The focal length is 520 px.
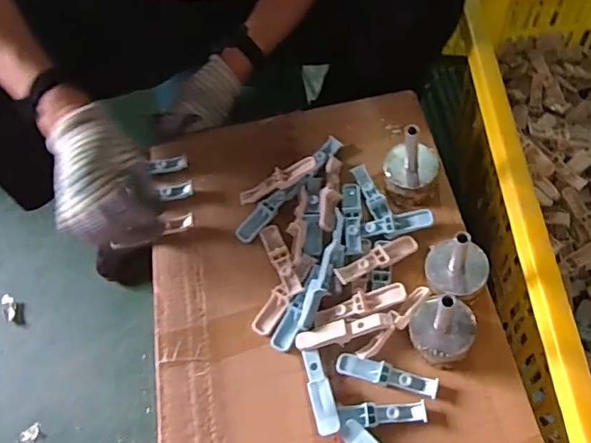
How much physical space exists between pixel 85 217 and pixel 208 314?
156mm

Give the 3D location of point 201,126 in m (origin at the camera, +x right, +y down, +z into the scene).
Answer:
(-0.117, -0.118, 0.671)

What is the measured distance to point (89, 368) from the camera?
86.0cm

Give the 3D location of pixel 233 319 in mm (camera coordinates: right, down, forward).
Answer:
(-63, 102, 546)

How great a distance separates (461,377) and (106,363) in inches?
23.60

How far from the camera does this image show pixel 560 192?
2.227 ft

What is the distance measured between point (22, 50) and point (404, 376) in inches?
19.91

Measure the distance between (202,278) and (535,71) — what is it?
56.3 cm

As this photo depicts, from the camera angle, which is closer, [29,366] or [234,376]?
[234,376]

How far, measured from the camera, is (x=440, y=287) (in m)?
0.502

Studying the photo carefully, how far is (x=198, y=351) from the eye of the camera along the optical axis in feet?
1.751

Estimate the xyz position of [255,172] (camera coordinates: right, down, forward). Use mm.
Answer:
(-46, -57, 627)

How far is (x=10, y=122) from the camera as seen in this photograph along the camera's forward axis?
70.4cm

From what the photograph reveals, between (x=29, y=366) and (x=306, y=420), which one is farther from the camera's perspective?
(x=29, y=366)

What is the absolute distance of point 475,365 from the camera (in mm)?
495

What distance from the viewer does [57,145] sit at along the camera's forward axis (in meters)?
0.557

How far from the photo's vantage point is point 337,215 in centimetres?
57.8

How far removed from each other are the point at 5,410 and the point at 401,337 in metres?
0.660

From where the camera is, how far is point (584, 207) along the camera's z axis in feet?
2.233

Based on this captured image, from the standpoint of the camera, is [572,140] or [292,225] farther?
[572,140]

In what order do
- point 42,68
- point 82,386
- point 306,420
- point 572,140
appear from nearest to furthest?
1. point 306,420
2. point 42,68
3. point 572,140
4. point 82,386

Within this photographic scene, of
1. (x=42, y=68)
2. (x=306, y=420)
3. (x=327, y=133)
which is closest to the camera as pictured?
(x=306, y=420)

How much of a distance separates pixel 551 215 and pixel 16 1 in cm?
69.8
